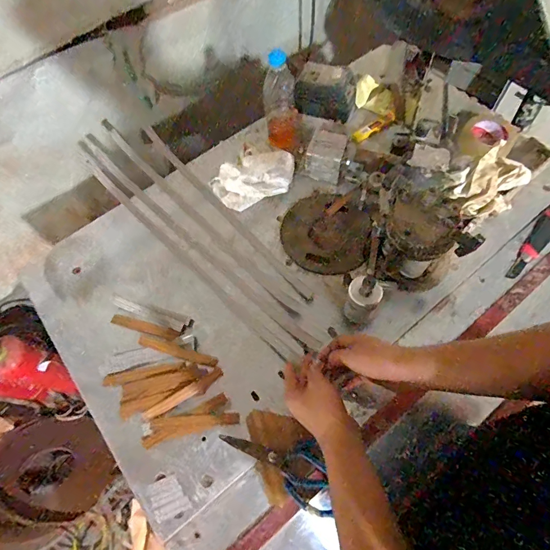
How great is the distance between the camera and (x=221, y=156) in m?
0.876

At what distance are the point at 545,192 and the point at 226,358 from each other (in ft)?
2.481

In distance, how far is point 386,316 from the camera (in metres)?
0.700

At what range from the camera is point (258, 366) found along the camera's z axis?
671mm

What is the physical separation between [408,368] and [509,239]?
17.41 inches

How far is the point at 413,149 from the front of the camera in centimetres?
76.5

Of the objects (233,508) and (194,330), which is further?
(194,330)

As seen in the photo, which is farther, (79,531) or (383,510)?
(79,531)

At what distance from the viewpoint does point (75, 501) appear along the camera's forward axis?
1.269m

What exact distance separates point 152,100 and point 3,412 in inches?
50.25

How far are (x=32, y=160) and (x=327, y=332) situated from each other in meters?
0.891

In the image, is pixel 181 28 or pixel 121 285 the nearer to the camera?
pixel 121 285

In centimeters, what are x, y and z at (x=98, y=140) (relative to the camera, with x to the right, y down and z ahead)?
(-49.5, -37.7, 104.4)

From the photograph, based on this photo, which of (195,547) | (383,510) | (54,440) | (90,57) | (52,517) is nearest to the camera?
(383,510)

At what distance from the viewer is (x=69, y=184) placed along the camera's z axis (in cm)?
107.9

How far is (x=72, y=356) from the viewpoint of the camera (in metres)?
0.682

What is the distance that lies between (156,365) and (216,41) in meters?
0.933

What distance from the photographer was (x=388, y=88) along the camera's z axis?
0.949 metres

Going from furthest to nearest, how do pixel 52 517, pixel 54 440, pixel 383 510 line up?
pixel 54 440, pixel 52 517, pixel 383 510

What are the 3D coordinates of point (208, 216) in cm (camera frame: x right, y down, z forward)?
(-14.4, -12.7, 80.8)

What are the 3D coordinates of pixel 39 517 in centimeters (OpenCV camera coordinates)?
(-77.3, 79.5, 122.5)

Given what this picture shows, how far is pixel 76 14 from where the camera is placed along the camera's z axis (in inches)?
34.58

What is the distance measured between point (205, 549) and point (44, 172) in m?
0.982
